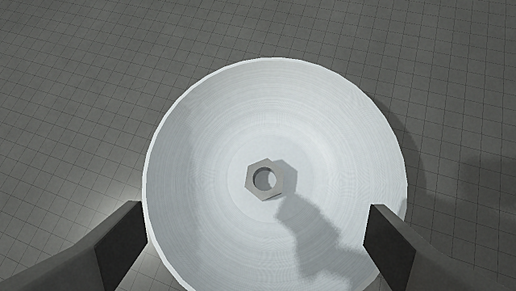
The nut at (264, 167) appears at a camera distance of 18.7 centimeters.
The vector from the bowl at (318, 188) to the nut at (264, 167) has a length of 5.3 centimeters.
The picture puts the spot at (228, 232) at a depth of 18.0 centimeters.
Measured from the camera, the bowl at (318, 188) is 19.0 centimeters away.
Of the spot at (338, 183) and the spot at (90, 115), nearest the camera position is the spot at (338, 183).
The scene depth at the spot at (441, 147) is 19.6 centimeters.
